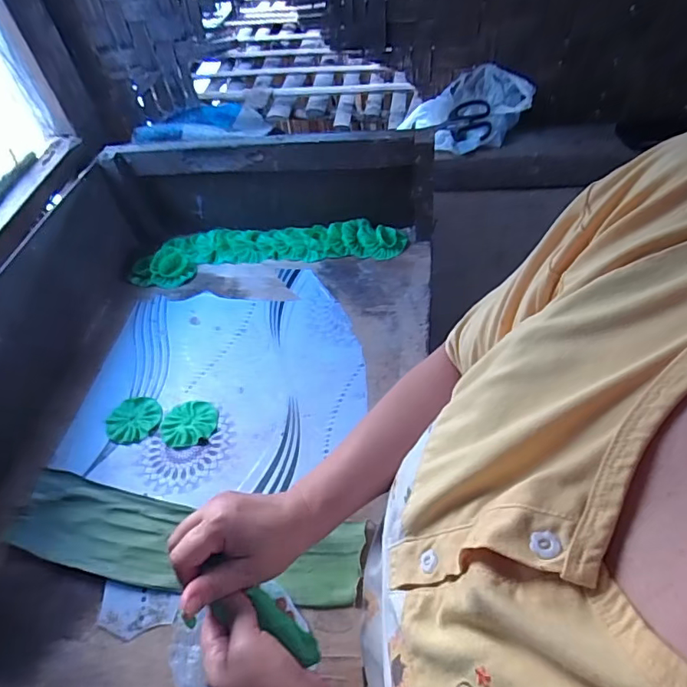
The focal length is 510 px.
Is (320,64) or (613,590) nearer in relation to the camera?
(613,590)

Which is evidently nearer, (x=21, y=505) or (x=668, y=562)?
(x=668, y=562)

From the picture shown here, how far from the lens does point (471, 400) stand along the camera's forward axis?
1.005 feet

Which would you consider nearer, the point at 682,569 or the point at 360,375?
the point at 682,569

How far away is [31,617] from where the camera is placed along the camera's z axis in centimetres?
55.0

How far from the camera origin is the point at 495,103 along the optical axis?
85.4cm

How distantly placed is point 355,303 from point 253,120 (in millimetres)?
466

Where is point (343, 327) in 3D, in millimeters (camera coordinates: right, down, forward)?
(1, -24, 771)

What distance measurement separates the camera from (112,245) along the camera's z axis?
88.2cm

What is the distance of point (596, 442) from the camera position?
0.746 feet

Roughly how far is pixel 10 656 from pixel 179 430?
0.939 feet

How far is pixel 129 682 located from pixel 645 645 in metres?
0.507

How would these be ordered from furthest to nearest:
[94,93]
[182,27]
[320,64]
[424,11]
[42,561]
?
[320,64], [94,93], [182,27], [424,11], [42,561]

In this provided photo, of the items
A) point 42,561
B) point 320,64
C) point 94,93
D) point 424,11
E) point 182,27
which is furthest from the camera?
point 320,64

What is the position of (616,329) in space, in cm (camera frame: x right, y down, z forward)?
(12.7, -0.7, 23.7)

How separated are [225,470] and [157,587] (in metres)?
0.148

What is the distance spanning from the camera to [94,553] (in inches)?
23.09

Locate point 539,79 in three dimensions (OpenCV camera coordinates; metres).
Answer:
(0.318, -0.429, 0.830)

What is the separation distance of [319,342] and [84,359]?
35.6 cm

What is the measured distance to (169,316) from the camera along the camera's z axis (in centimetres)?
82.8

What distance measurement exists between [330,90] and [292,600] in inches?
34.88

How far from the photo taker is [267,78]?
1.062 metres

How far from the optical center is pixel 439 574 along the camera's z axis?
0.273 metres
